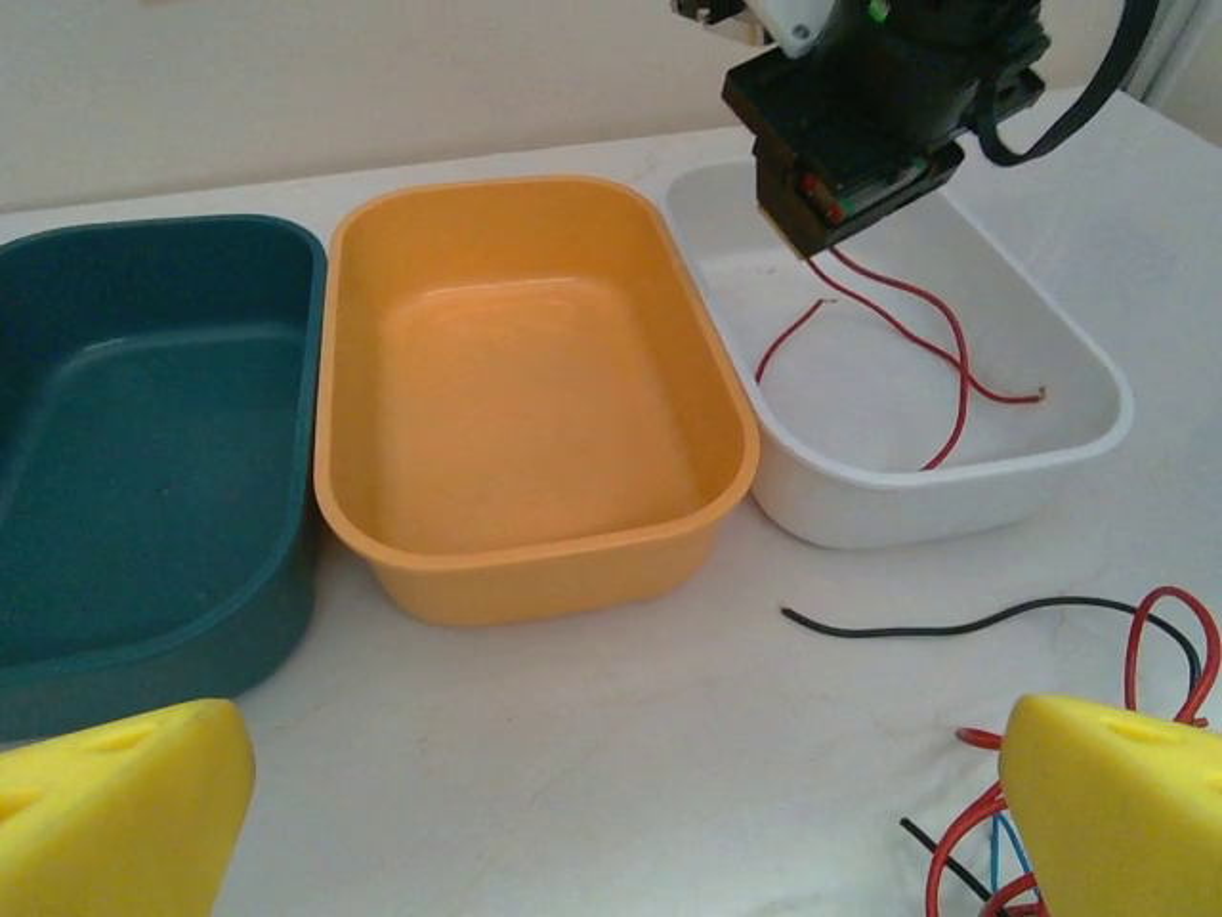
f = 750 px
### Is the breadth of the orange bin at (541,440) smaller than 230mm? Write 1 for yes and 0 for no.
1

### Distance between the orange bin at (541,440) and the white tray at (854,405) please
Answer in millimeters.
162mm

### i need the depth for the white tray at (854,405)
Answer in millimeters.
387mm

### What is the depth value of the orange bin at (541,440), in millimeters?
363mm

